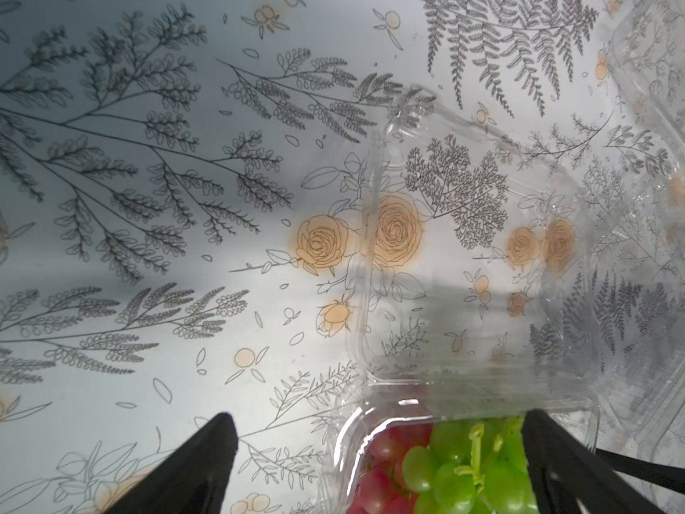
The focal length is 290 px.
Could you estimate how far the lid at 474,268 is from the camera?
I'd say 19.1 cm.
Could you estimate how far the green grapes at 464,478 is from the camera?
I'd say 12.6 cm.
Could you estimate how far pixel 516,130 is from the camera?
I'd say 18.7 cm.
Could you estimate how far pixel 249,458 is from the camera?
I'd say 16.0 cm.
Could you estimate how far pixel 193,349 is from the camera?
I'd say 14.5 cm.
